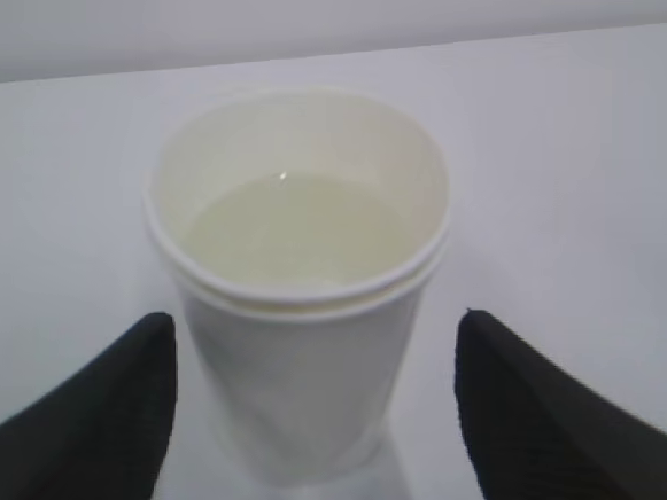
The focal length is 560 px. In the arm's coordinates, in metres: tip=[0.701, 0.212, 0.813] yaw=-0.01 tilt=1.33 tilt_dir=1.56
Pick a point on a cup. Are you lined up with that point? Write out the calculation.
Cup: pixel (300, 398)
Spot straight below the gripper: (308, 480)
Error right in the picture ≈ -0.002 m
Error up in the picture ≈ 0.024 m
Picture right, in the arm's axes = (cos(yaw), sin(yaw)) = (cos(-0.01), sin(-0.01)) = (1.000, -0.010)
Picture up, in the arm's axes = (-sin(yaw), cos(yaw)) = (0.010, 1.000)
Move = error right · picture right + error up · picture up = -0.002 · (1.000, -0.010) + 0.024 · (0.010, 1.000) = (-0.002, 0.024) m
Goal = tip + move = (0.701, 0.212) + (-0.002, 0.024) = (0.699, 0.236) m
Distance to move = √((-0.002)² + 0.024²) = 0.024 m
Lined up (within 0.02 m)? 0.024 ≥ 0.02, so no
